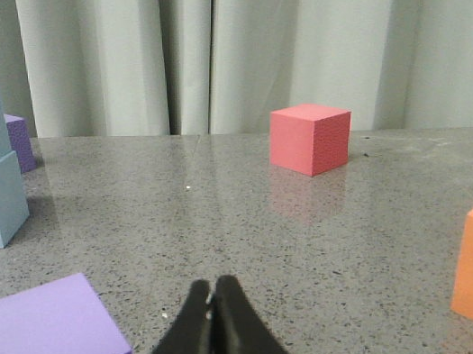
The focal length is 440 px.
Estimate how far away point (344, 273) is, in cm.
29.6
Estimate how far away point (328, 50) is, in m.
0.604
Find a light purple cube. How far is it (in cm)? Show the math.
Location: (14, 123)
Edge pixels: (13, 116), (27, 171)
Size in pixels = √((27 - 13)² + (171 - 116)²) = 57 px
Actual size ≈ 6.3 cm
Depth = focal length × actual size / size in pixels = 440 × 6.3 / 57 = 48.6 cm
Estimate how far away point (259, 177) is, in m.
0.466
